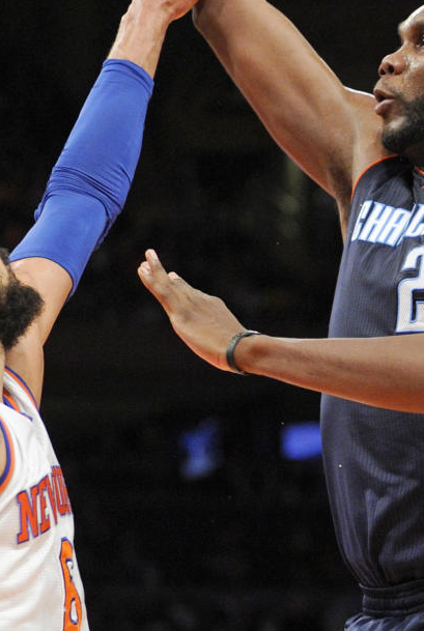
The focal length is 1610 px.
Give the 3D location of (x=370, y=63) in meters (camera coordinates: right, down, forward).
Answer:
(1.92, -3.05, 19.35)

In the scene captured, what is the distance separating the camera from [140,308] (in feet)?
56.2

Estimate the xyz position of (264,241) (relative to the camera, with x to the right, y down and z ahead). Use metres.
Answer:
(0.60, -0.84, 18.27)

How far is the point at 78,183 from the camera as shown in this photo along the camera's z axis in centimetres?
399

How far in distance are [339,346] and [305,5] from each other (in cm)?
1674

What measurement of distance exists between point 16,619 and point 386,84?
1.43 metres

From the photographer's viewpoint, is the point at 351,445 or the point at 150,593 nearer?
the point at 351,445

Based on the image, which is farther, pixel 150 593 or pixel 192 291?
pixel 150 593

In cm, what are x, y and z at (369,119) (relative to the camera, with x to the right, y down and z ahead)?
(36, -45, 368)

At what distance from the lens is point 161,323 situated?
17.0m

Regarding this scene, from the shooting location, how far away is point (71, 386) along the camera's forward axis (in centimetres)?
1805

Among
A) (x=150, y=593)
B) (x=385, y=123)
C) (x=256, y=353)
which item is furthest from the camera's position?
(x=150, y=593)

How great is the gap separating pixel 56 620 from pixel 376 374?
75cm

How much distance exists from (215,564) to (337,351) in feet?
46.6

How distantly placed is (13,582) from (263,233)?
15.7 metres

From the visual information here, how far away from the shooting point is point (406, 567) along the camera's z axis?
3.08 meters

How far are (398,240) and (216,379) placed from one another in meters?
14.5

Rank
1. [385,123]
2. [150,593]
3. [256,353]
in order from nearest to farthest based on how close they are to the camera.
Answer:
[256,353] < [385,123] < [150,593]

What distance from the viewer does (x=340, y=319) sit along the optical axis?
334cm

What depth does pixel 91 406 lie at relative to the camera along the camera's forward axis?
20324 mm

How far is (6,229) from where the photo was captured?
17.0m

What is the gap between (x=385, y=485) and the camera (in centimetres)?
311

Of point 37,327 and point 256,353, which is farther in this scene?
point 37,327
